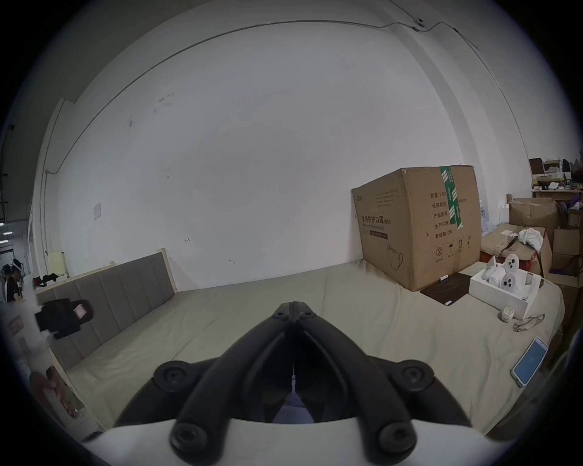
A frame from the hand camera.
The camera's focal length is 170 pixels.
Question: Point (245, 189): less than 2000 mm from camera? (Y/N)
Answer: Y

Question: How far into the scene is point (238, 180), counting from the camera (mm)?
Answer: 1134 mm

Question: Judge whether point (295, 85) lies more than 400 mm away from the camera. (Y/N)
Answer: Y

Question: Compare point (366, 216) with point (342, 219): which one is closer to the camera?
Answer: point (366, 216)

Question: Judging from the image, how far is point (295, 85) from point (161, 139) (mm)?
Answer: 1240 mm

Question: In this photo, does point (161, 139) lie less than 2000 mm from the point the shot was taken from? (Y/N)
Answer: Y

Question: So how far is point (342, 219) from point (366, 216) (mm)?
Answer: 198 mm

